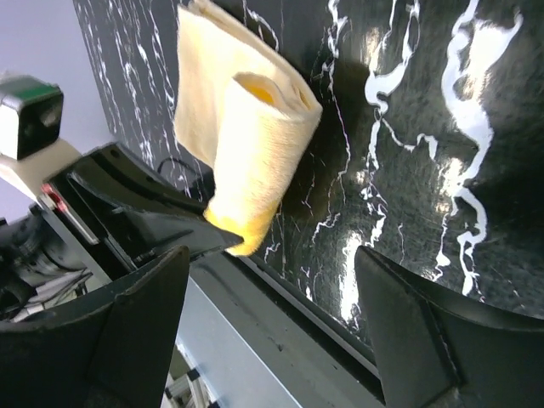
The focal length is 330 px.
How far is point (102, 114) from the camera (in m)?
0.723
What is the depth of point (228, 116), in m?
0.181
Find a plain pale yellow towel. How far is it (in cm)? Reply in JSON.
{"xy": [248, 112], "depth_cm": 16.9}
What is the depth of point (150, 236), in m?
0.241
